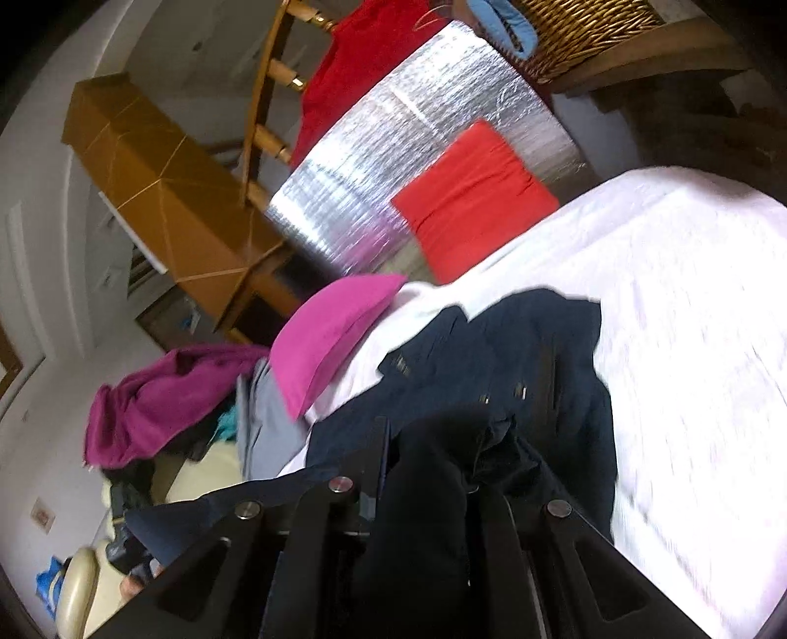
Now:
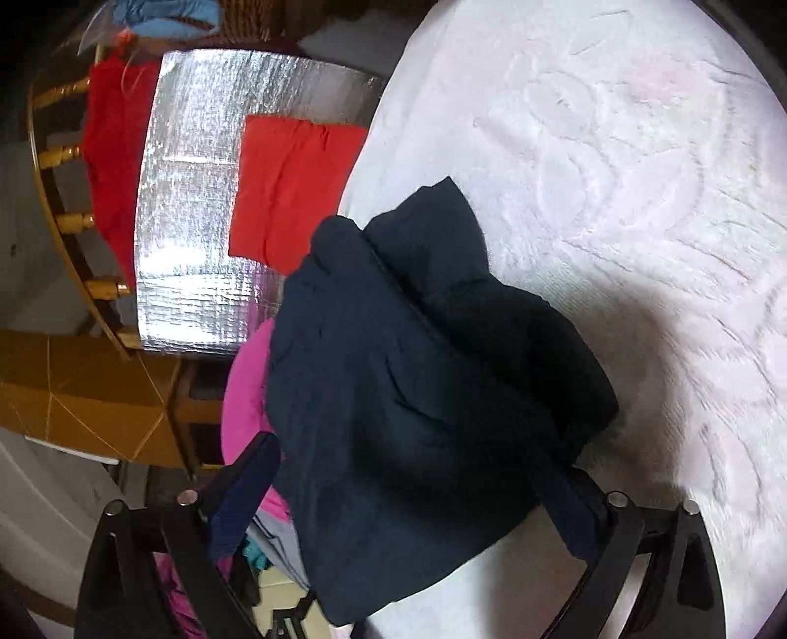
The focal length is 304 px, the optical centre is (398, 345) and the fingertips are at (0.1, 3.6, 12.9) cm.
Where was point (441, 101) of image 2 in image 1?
[624, 248]
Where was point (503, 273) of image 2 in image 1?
[596, 365]
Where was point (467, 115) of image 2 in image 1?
[631, 274]
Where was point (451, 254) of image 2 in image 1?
[578, 339]
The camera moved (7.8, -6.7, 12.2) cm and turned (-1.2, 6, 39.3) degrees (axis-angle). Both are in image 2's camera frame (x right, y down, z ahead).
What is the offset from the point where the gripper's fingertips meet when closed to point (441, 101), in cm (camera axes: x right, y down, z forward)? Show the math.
In image 1: (624, 248)
Lens distortion: too large to triangulate
Depth: about 19.2 cm
Right of the camera: about 3.6 cm
Down from the camera: about -20.6 cm
From the fingertips = (right, down, depth) - fingertips = (3.6, -20.6, 19.2) - (0.1, 3.6, 12.9) = (3.5, -24.2, 6.3) cm
Between the fingers? no
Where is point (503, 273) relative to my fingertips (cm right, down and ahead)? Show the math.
In image 1: (596, 365)
Lens distortion: too large to triangulate
Depth: about 13.6 cm
Right of the camera: about 5.0 cm
Down from the camera: about -3.4 cm
From the fingertips = (right, down, depth) - fingertips = (5.0, -3.4, 13.6) - (0.1, 3.6, 12.9) = (4.9, -7.0, 0.7) cm
Between the fingers? no
